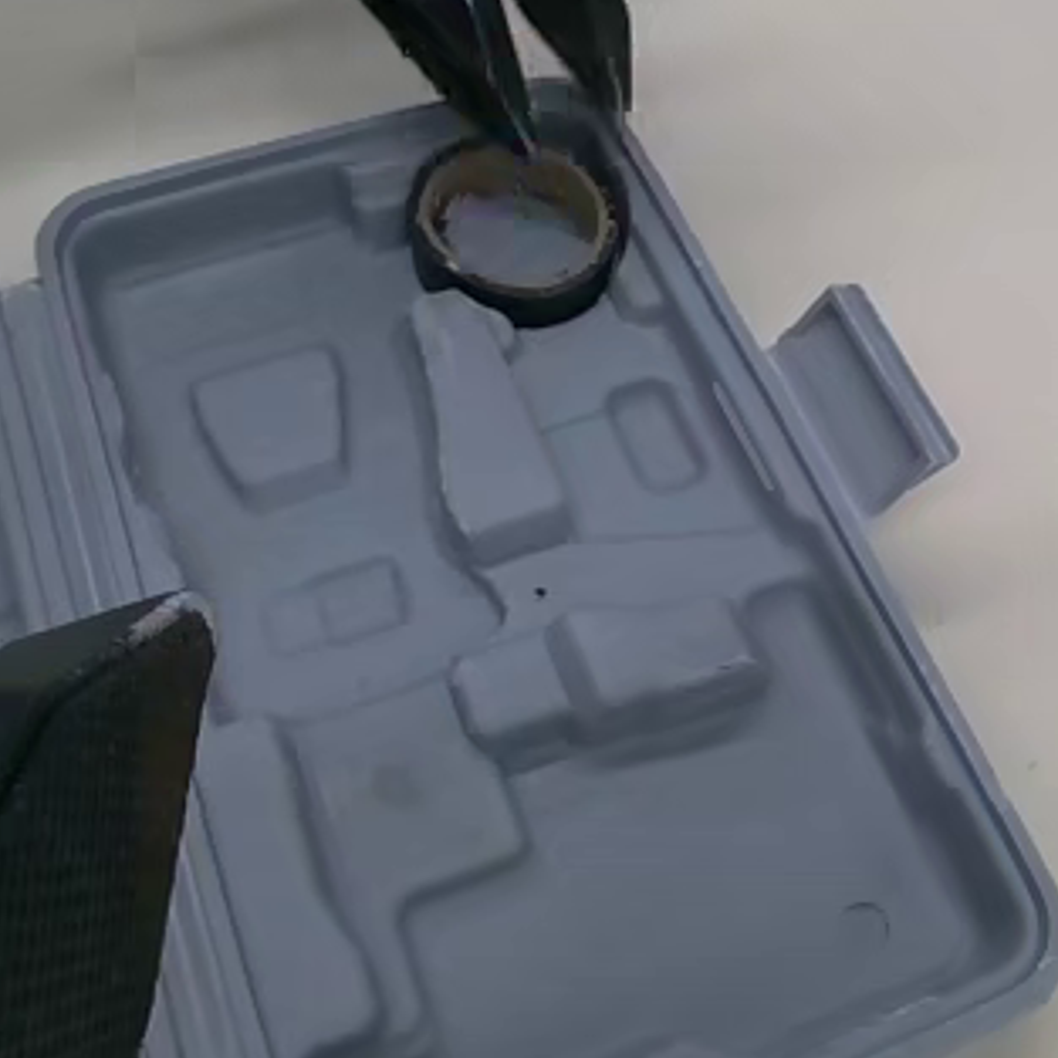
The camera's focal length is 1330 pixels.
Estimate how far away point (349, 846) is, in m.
0.207
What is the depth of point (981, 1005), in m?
0.185
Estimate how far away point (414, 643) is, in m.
0.227
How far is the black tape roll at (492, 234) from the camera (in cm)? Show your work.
Actual size: about 4.3 cm
Edge pixels: (409, 241), (628, 223)
Size in the image = sqrt((628 - 409)^2 + (241 - 223)^2) = 220 px
Depth = focal length * actual size / size in the image = 1330 * 4.3 / 220 = 26.0 cm
